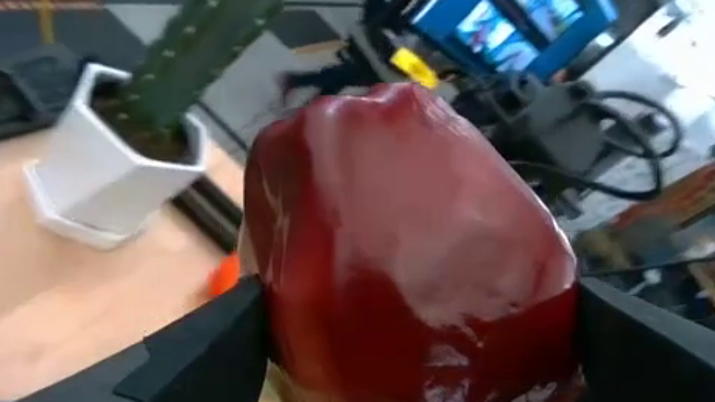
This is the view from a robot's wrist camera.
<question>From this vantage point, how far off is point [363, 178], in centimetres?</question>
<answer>About 8.7 cm from the camera.</answer>
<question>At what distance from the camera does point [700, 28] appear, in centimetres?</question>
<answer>Roughly 425.4 cm.</answer>
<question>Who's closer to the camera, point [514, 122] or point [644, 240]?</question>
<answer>Point [514, 122] is closer.</answer>
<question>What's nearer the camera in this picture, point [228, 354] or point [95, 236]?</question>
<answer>Point [228, 354] is nearer.</answer>
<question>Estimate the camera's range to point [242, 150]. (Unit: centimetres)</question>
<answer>I'd say 256.0 cm.</answer>
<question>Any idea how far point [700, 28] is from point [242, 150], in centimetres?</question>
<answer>About 410.3 cm apart.</answer>
